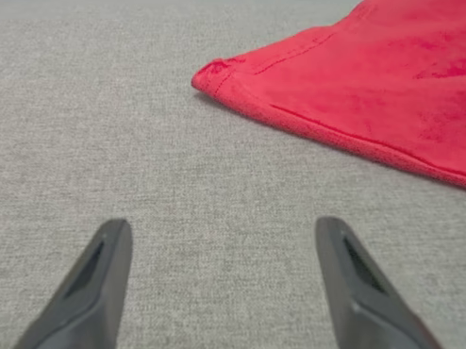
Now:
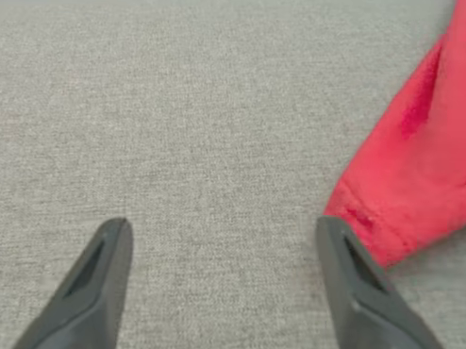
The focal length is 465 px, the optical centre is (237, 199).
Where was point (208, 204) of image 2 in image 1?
[253, 196]
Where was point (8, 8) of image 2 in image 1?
[51, 9]
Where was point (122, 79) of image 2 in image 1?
[166, 78]
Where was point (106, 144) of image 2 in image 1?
[153, 139]
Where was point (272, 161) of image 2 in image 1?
[313, 158]
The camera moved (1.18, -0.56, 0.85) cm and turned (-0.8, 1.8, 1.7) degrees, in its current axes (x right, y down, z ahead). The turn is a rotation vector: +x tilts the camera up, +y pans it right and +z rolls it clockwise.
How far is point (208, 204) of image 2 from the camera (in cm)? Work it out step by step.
Match in image 1: (253, 196)
Lens distortion: small
With the camera's turn undone = (253, 196) rotated by (0.8, -1.8, -1.7) degrees = (238, 189)
Shift in x = 238 - 208 = 30 px
Pixels from centre = 238 - 237 = 1 px
Depth = (focal length * move right - pixels from centre * move ahead) / shift = (465 * 1.18 - 1 * 0.85) / 30 = (548.7 - 0.85) / 30 = 547.85 / 30 = 18.3 cm
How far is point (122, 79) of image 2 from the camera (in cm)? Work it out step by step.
Match in image 1: (166, 78)
Lens distortion: small
With the camera's turn undone = (166, 78) rotated by (0.8, -1.8, -1.7) degrees = (147, 73)
Shift in x = 147 - 122 = 25 px
Pixels from centre = 147 - 237 = -90 px
Depth = (focal length * move right - pixels from centre * move ahead) / shift = (465 * 1.18 - (-90) * 0.85) / 25 = (548.7 - (-76.5)) / 25 = 625.2 / 25 = 25.0 cm
